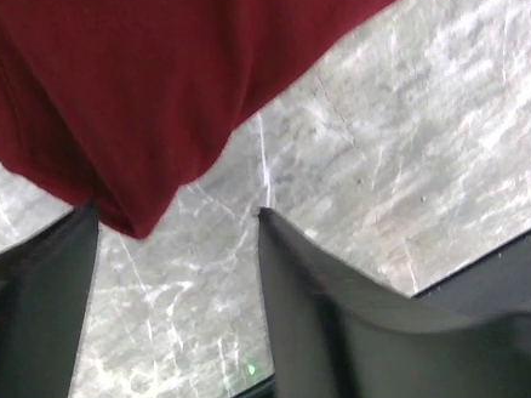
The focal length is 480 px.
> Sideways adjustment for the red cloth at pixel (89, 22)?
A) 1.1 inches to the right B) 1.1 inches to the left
B
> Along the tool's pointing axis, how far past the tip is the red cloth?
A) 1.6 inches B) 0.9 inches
A
